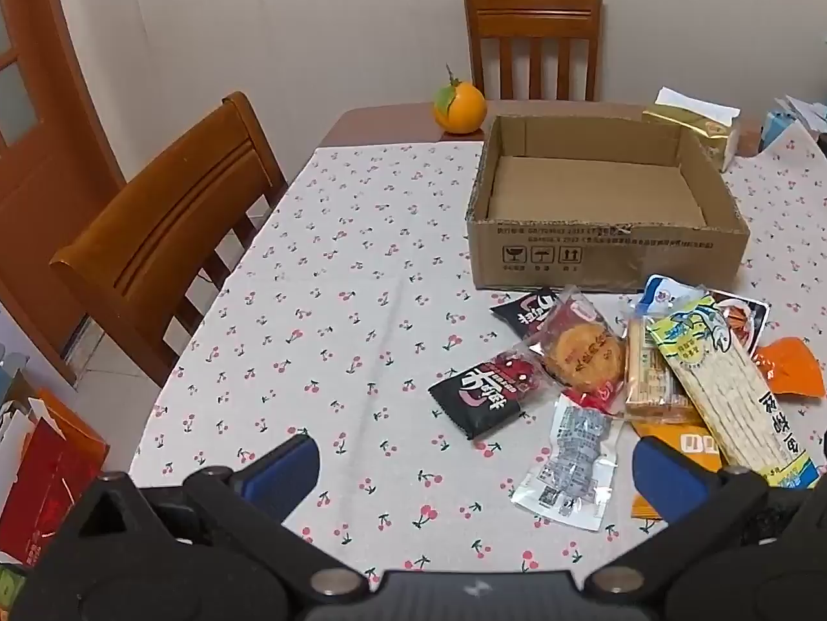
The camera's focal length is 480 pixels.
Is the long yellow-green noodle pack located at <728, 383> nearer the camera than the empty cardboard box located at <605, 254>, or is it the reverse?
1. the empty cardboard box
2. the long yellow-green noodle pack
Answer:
2.
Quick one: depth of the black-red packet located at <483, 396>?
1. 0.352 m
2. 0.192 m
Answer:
1.
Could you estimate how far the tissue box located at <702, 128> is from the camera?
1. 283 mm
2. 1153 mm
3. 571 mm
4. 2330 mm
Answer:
3.
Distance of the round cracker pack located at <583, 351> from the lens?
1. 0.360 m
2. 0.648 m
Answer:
1.
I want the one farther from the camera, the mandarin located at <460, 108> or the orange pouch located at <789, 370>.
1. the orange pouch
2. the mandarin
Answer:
2.
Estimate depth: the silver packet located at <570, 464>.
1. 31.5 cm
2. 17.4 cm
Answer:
1.
